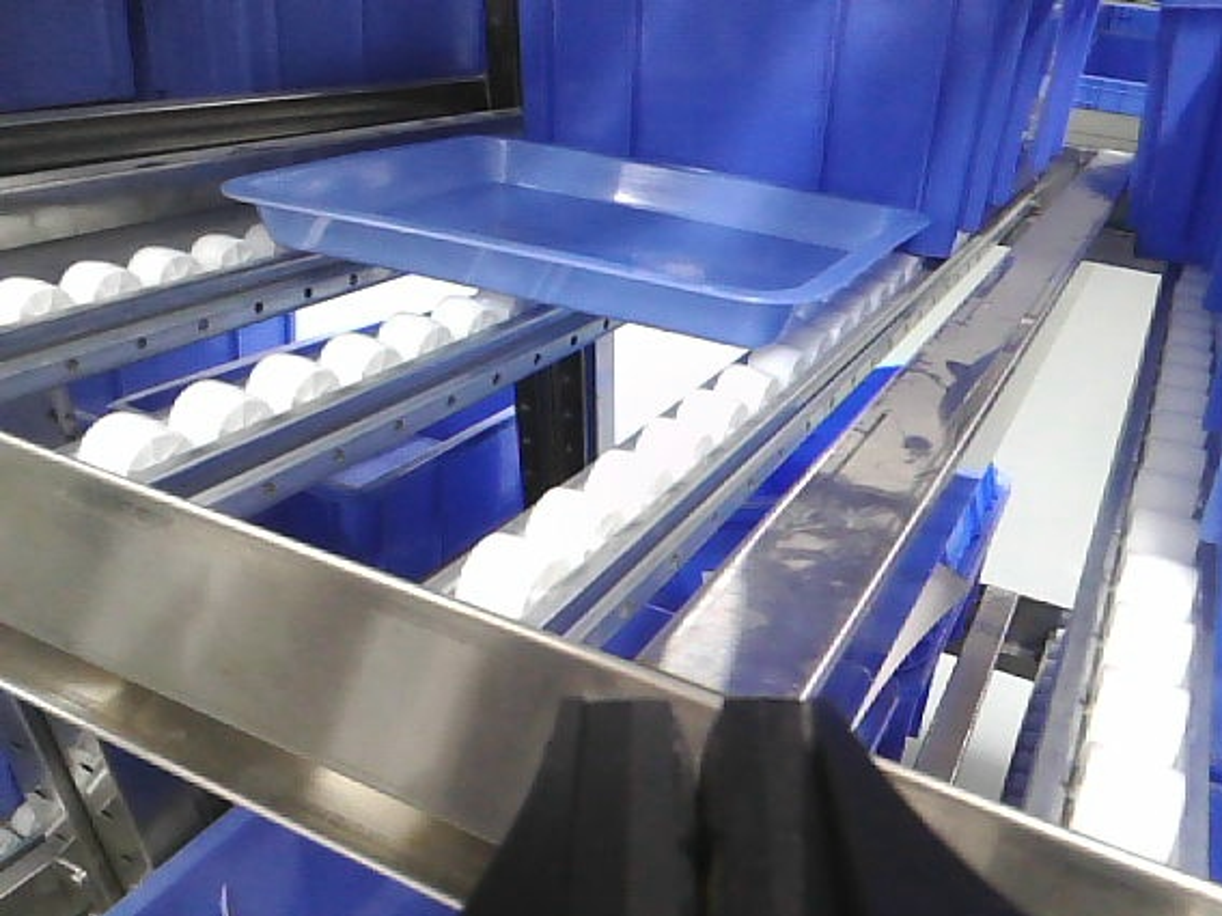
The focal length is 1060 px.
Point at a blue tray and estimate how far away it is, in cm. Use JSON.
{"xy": [570, 227], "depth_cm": 65.6}
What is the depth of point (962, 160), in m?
0.632
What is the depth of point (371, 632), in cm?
26.3
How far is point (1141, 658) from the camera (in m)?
0.315
